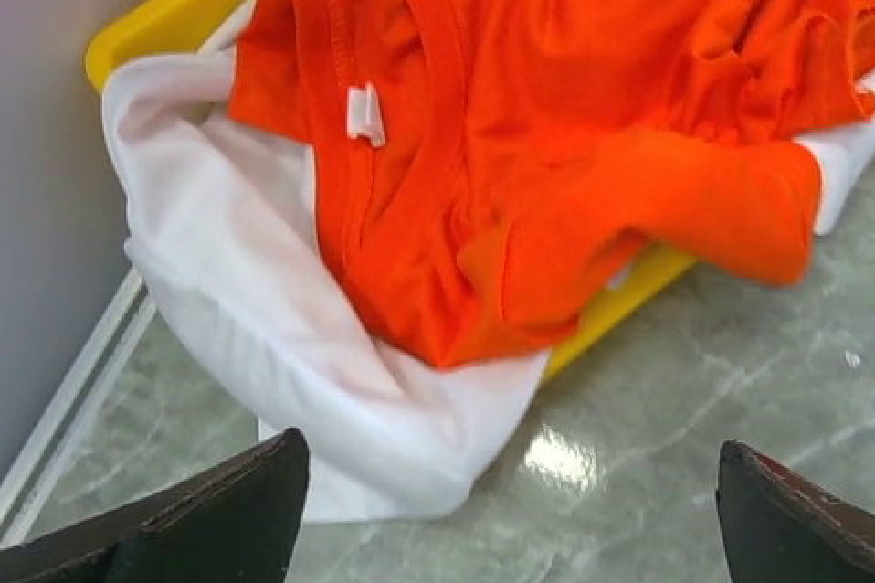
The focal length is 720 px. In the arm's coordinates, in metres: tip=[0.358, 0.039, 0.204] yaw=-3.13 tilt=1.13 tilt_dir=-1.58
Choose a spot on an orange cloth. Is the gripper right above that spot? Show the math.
Orange cloth: at (596, 90)
Where the gripper would land: (515, 509)
Gap right in the picture ≈ 0.036 m
Gap up in the picture ≈ 0.201 m
Picture right, in the arm's axes = (cos(yaw), sin(yaw)) = (cos(-3.13), sin(-3.13)) = (-1.000, -0.012)
Picture up, in the arm's axes = (-sin(yaw), cos(yaw)) = (0.012, -1.000)
Move = gap right × picture right + gap up × picture up = 0.036 × (-1.000, -0.012) + 0.201 × (0.012, -1.000) = (-0.034, -0.201) m
Goal = tip + move = (0.358, 0.039) + (-0.034, -0.201) = (0.324, -0.162) m
Length of the move = √((-0.034)² + (-0.201)²) = 0.204 m
Lined up (within 0.02 m)? 0.204 ≥ 0.02, so no
